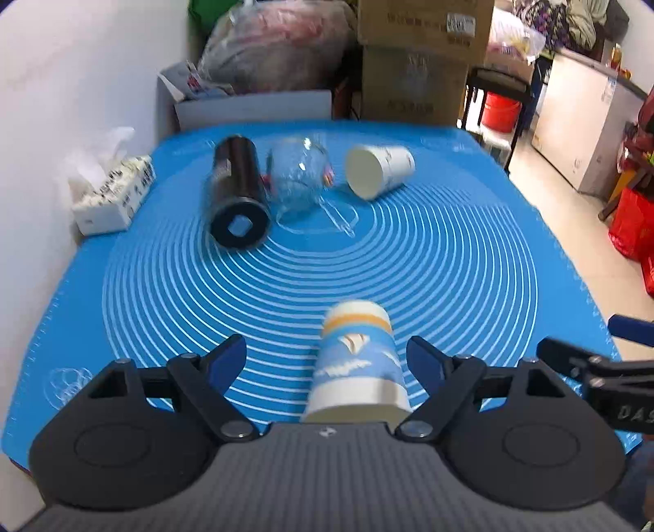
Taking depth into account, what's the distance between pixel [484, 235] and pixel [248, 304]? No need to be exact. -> The Euclidean distance from pixel [484, 235] to pixel [248, 304] measures 11 inches.
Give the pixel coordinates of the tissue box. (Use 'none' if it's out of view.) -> [114, 192]
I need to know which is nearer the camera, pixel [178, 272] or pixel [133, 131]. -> Checking pixel [178, 272] against pixel [133, 131], the one with less depth is pixel [178, 272].
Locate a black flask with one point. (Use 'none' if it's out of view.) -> [238, 192]
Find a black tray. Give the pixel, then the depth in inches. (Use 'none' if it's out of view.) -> none
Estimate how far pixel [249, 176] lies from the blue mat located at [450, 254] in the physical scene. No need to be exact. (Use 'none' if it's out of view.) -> Straight-line distance, the blue mat located at [450, 254] to pixel [249, 176]: 9 inches.
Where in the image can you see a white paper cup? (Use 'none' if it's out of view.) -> [377, 170]
